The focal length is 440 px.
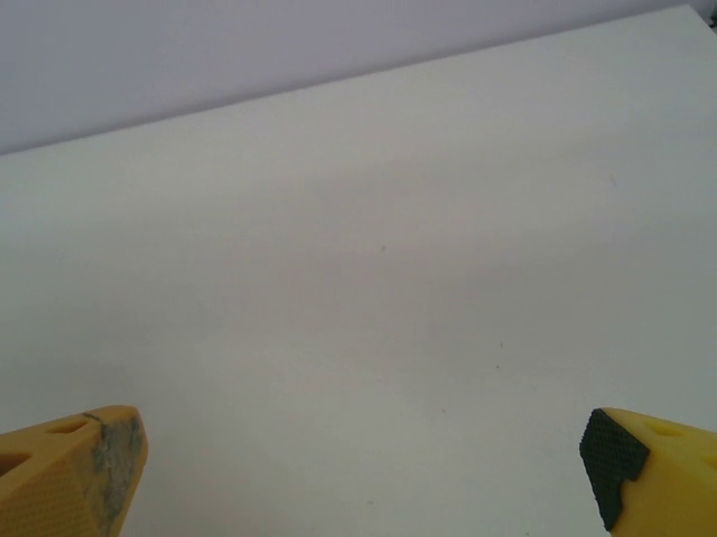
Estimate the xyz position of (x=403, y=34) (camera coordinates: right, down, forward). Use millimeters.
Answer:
(51, -278, 517)

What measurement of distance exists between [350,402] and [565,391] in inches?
5.86

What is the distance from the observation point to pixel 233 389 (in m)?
0.346

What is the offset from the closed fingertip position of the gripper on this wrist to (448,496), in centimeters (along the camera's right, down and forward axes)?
(5.4, 10.8, 18.0)

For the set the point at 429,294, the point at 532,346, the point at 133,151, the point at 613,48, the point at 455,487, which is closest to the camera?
the point at 455,487

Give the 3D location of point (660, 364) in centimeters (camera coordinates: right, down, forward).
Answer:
(19.9, 6.4, 28.8)

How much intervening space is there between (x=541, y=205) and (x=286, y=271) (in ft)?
0.765

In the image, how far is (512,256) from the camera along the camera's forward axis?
1.171ft

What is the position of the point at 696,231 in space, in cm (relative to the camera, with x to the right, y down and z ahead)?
(25.8, -2.8, 33.4)

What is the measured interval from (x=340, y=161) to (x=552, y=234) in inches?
8.86

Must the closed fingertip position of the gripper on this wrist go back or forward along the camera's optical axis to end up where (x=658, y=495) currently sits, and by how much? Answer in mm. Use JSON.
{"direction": "back", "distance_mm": 22}

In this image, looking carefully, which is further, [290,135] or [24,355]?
[290,135]

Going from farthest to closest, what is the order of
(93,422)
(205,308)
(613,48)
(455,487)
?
(613,48) → (205,308) → (455,487) → (93,422)

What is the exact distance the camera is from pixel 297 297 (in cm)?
38.2

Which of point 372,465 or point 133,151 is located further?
point 133,151

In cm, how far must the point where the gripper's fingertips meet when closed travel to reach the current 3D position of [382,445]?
22.4

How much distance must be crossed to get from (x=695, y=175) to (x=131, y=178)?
0.584 meters

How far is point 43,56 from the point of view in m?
0.526

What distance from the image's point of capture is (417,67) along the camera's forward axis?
52.5 cm

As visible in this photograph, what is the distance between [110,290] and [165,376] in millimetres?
130

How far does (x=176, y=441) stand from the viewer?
0.333 m

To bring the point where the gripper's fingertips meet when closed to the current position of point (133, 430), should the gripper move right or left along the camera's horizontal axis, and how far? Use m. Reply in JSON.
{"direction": "left", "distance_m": 0.049}

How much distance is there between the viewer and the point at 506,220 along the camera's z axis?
0.377m

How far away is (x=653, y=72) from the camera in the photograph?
436 millimetres

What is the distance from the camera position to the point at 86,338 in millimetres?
407

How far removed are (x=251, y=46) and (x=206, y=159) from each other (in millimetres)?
148

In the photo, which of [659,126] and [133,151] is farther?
[133,151]
